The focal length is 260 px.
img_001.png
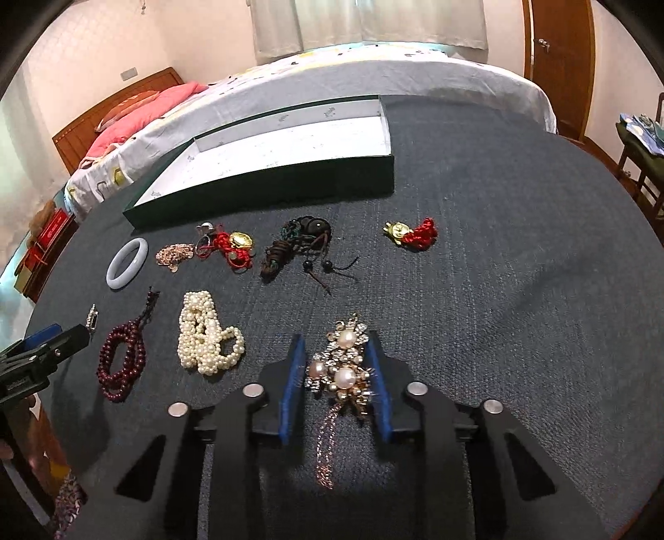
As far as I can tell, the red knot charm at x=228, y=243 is 18 cm from the camera.
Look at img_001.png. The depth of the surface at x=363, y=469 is 9 cm.
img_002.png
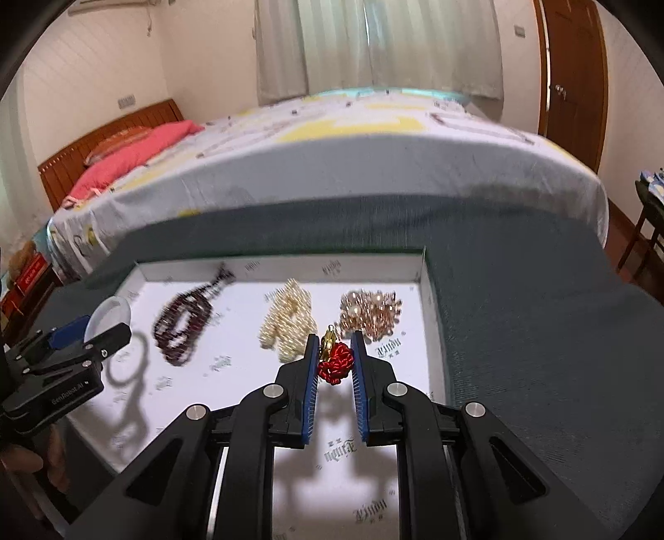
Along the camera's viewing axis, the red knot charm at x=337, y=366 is 11 cm out.
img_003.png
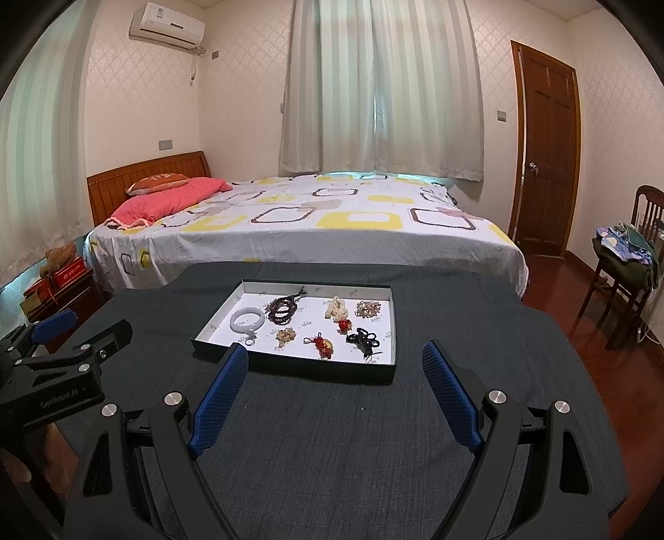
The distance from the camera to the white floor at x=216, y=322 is 44 cm.
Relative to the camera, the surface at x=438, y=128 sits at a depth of 156 cm.
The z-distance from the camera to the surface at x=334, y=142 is 179 cm.
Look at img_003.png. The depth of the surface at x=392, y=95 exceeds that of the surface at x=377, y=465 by 130 cm.
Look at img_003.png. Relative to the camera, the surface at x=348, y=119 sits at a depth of 168 cm.
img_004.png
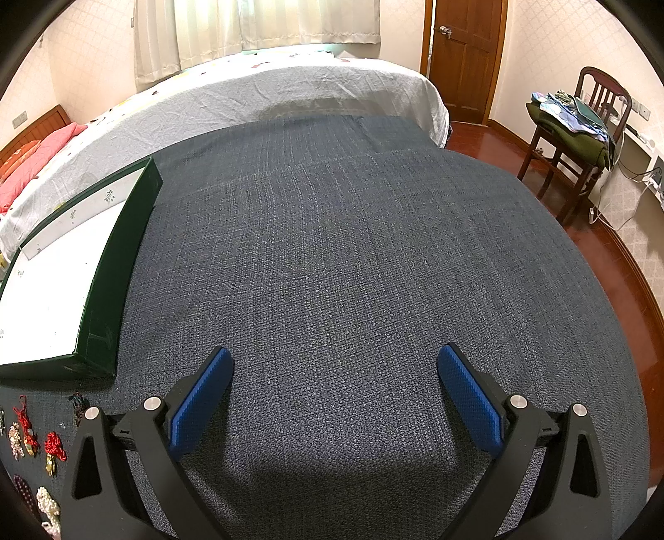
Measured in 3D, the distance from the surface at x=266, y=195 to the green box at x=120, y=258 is 13 cm.
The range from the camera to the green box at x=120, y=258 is 13 cm.
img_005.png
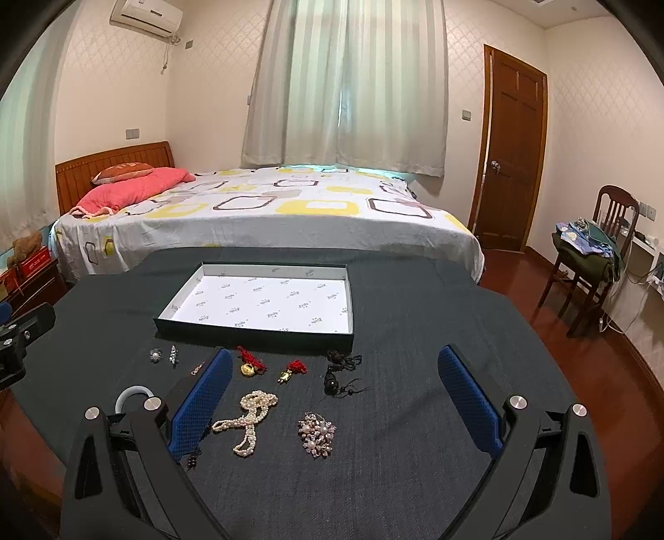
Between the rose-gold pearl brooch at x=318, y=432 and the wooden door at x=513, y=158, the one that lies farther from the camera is the wooden door.
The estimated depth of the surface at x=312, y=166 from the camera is 189 cm.
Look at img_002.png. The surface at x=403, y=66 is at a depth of 112 cm.
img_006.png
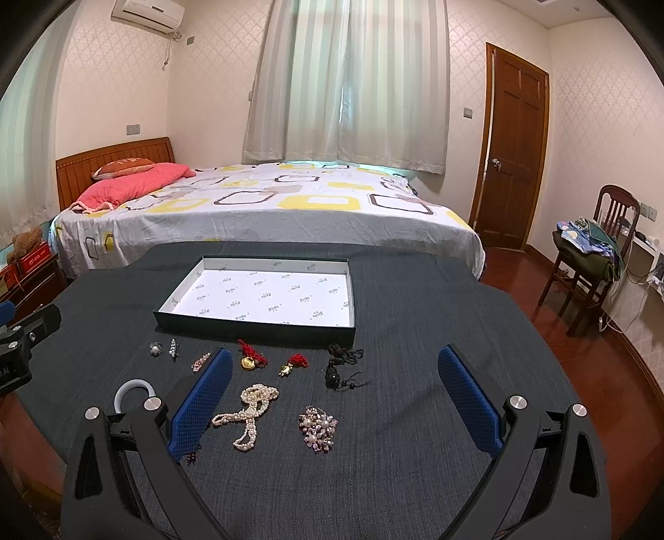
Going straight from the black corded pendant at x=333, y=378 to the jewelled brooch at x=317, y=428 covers 7 cm.
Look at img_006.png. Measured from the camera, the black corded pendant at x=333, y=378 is 30 cm away.
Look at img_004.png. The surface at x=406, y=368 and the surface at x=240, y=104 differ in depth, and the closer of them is the surface at x=406, y=368.
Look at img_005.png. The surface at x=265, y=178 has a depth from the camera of 142 cm.
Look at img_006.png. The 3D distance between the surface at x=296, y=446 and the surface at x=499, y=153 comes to 250 cm.
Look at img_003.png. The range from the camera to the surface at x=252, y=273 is 67 cm.
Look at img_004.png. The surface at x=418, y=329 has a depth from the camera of 12 cm.
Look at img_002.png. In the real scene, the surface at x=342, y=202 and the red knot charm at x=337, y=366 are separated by 28 cm, point to point.
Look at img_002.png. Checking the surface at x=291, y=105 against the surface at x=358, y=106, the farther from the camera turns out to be the surface at x=291, y=105.
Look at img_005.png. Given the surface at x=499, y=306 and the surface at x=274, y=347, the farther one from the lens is the surface at x=499, y=306.
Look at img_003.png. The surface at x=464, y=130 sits 154 cm from the camera.
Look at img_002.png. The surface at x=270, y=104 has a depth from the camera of 144 cm.
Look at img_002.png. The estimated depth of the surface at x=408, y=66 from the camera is 111 cm.
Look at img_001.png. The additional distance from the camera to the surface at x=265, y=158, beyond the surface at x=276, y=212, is 7 cm.
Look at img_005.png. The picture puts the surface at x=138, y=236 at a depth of 73 cm.
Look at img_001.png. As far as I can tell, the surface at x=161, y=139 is 57 cm from the camera.
